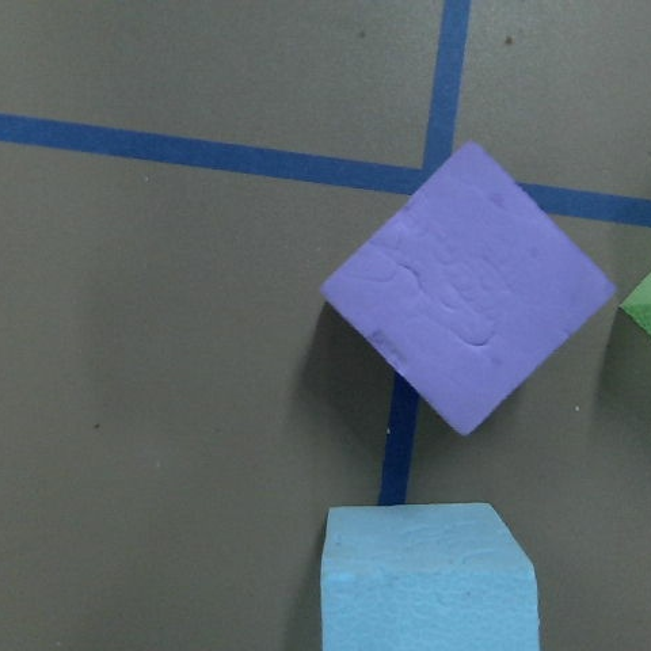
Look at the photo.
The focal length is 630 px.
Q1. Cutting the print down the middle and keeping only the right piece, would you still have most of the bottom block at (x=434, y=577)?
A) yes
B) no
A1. A

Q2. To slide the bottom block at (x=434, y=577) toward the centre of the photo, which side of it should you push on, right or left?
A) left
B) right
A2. B

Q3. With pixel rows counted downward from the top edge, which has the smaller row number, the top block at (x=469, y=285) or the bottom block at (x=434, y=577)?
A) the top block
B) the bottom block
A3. A

